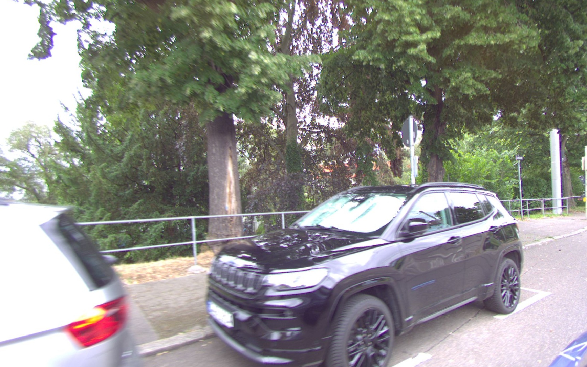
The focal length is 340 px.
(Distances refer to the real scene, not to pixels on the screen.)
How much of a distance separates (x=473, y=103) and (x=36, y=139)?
3612 cm

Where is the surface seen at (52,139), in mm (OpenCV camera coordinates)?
(-11583, -2049, 16488)

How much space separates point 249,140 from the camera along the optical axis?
16.9m

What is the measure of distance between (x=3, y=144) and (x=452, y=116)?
131ft

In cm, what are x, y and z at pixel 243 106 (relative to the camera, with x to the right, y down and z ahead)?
(-91, -134, 616)

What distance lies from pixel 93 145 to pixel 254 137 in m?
7.37

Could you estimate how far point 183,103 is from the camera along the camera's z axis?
21.9 feet

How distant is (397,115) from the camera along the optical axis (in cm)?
1297

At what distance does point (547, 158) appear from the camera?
22.0 metres

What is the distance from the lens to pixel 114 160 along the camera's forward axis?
16.0m

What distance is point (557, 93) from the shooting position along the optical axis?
11.3 metres

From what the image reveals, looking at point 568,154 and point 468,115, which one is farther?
point 568,154

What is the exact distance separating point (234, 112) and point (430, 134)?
7.77m

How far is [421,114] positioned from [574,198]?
52.0 feet

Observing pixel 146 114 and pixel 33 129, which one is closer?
pixel 146 114

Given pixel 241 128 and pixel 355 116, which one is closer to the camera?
pixel 355 116

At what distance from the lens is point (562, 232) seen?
1116cm

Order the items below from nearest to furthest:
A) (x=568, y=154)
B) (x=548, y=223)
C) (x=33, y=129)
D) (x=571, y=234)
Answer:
(x=571, y=234)
(x=548, y=223)
(x=568, y=154)
(x=33, y=129)

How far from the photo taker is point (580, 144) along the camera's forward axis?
20.9 meters

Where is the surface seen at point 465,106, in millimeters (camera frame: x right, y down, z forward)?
(5372, -2330, 10414)

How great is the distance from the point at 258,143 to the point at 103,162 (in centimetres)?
715

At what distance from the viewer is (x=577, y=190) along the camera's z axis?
2341cm

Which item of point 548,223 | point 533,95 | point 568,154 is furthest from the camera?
point 568,154
